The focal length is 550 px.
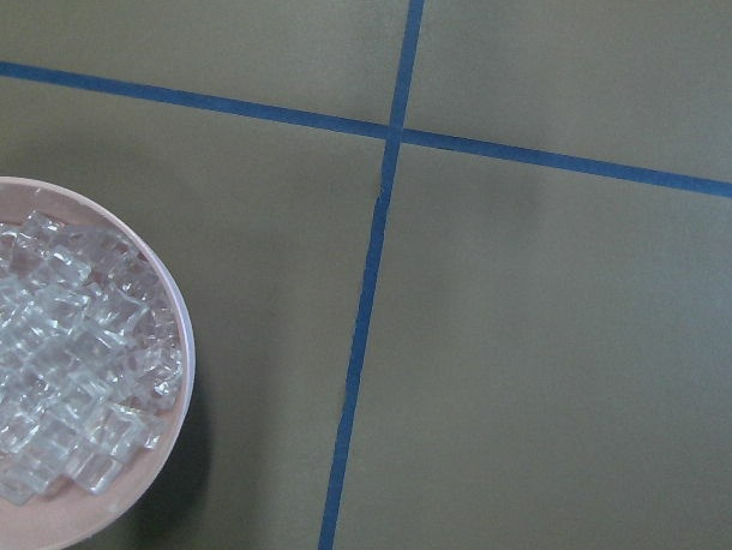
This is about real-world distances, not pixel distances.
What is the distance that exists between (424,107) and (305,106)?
0.08m

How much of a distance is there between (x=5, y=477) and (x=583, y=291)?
39.2 cm

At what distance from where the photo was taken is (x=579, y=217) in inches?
15.48

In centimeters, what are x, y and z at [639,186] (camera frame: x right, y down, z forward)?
(19.4, -6.3, 39.4)

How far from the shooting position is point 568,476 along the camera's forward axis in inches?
15.41

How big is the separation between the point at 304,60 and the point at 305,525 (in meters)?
0.33

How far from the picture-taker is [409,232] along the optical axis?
0.39 metres

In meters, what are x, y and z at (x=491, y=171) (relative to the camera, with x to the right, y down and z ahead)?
(0.089, -0.073, 0.392)

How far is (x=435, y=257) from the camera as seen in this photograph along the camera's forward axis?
39.1 cm

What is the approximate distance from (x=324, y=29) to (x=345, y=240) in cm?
14.9

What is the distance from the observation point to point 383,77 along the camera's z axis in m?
0.39

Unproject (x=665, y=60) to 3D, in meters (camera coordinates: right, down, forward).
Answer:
(0.213, -0.153, 0.395)

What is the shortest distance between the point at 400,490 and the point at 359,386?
7.9cm

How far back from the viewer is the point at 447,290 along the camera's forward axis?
15.41 inches

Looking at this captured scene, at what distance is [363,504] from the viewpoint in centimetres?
38.9

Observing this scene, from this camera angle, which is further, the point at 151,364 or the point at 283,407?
the point at 283,407

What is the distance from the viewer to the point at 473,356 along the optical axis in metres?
0.39

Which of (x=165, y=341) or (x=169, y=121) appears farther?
(x=169, y=121)

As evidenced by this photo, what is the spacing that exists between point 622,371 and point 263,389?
25.4 centimetres

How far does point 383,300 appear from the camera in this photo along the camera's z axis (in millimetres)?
391
